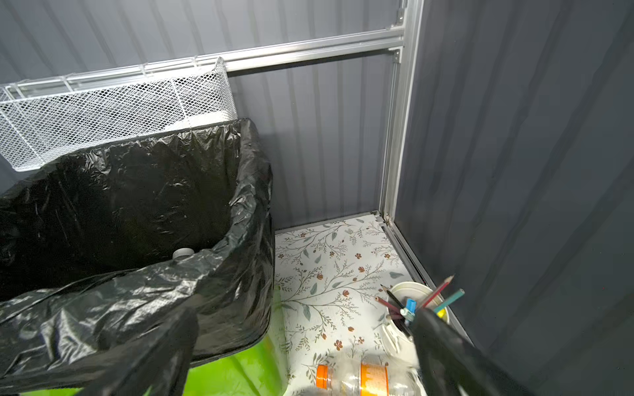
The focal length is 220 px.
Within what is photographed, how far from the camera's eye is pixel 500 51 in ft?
0.965

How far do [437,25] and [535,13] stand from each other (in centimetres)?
18.0

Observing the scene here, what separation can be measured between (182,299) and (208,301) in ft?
0.058

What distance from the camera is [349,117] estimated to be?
1.837 feet

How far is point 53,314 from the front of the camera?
122mm

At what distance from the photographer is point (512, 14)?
27.1 centimetres

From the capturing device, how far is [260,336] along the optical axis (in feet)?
0.840

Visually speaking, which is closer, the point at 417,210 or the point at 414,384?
the point at 414,384

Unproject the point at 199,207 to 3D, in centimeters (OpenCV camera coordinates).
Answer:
(-21.1, 2.7, 44.3)

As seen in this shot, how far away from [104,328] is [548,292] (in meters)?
0.455

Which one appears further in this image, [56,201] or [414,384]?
[414,384]

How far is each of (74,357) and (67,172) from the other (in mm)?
328

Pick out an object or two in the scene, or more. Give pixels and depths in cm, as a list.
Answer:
- orange-capped bottle (357, 377): 35.0 cm
- crumpled black bag (205, 274): 14.0 cm

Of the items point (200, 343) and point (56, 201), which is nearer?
point (200, 343)

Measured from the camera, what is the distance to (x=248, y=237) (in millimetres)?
163

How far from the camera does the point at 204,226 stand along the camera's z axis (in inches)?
18.47

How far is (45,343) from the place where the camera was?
0.117 m

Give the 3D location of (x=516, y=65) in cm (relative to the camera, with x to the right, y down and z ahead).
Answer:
(26.4, -15.0, 27.7)
